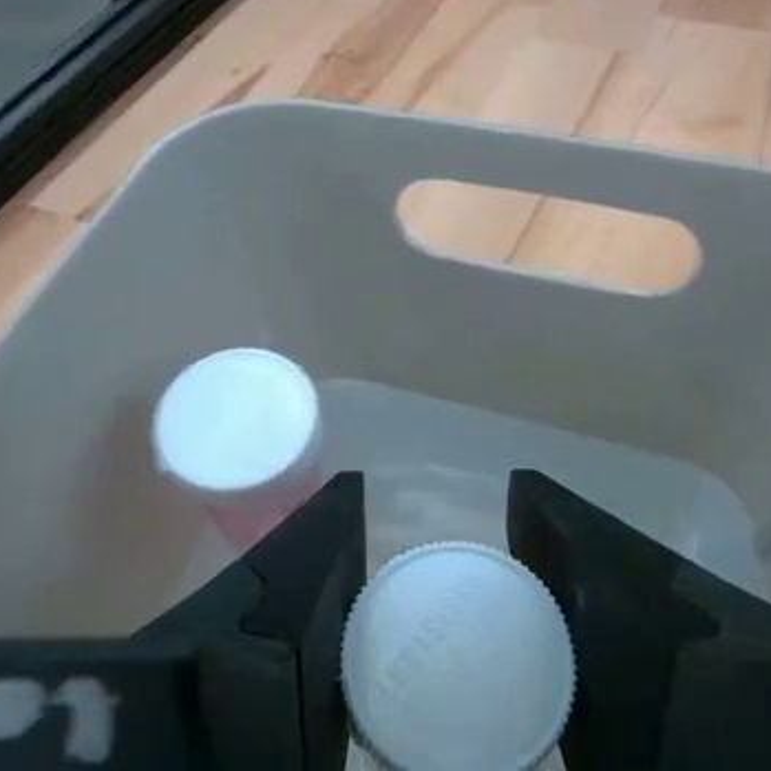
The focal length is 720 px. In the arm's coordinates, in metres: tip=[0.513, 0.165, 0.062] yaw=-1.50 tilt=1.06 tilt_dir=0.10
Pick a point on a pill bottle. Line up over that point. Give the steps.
Pill bottle: at (456, 652)
Spot straight below the gripper: (445, 650)
Gap right in the picture ≈ -0.001 m
Gap up in the picture ≈ -0.030 m
Picture right, in the arm's axes = (cos(yaw), sin(yaw)) = (cos(-1.50), sin(-1.50)) = (0.071, -0.997)
Picture up, in the arm's axes = (-sin(yaw), cos(yaw)) = (0.997, 0.071)
Move = gap right × picture right + gap up × picture up = -0.001 × (0.071, -0.997) + (-0.030) × (0.997, 0.071) = (-0.030, -0.001) m
Target = tip + move = (0.513, 0.165) + (-0.030, -0.001) = (0.483, 0.164) m
Length of the move = √((-0.030)² + (-0.001)²) = 0.030 m
Lined up before moving (within 0.02 m)? 0.030 ≥ 0.02, so no
